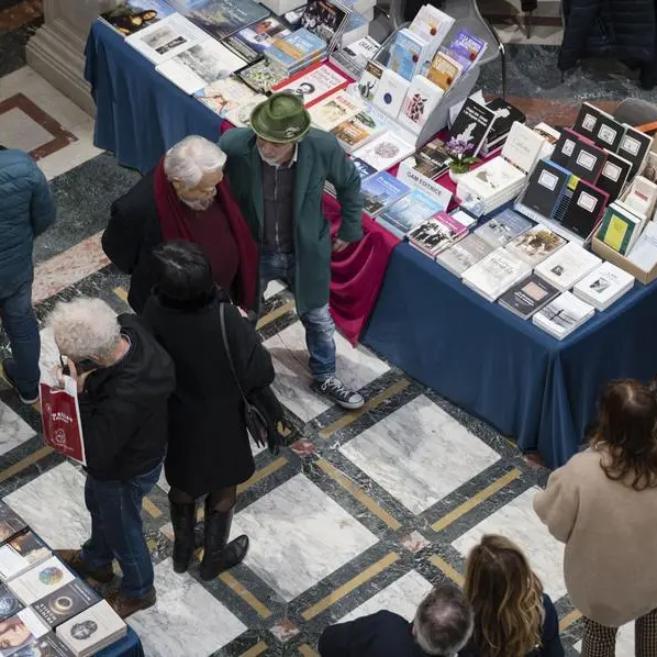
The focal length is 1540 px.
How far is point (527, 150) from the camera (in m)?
7.086
